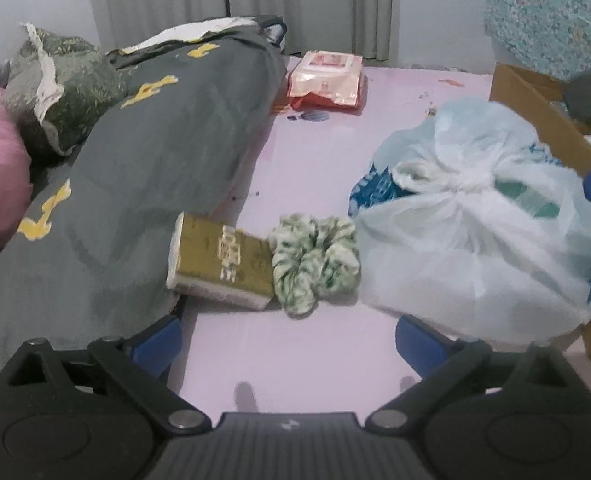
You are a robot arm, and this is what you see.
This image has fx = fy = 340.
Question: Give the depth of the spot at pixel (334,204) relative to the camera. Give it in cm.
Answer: around 33.4 centimetres

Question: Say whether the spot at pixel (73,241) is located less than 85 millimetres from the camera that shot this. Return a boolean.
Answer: false

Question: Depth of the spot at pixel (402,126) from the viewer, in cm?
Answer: around 45.6 centimetres

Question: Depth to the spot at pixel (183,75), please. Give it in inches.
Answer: around 14.7 inches

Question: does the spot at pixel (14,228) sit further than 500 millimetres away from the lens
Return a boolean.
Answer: false

